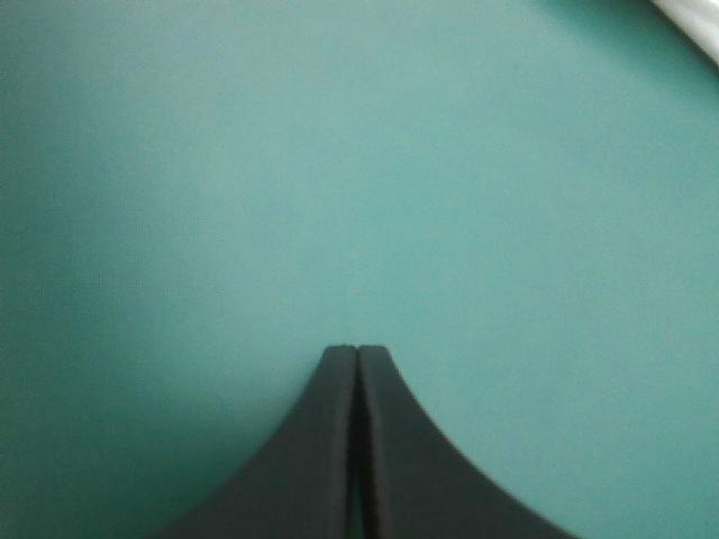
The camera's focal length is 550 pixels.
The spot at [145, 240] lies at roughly 12 cm from the camera.
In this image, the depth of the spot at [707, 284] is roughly 14 cm.
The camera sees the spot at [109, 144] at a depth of 12 cm.
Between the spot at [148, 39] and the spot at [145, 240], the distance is 5 cm.
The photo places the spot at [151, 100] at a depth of 13 cm.
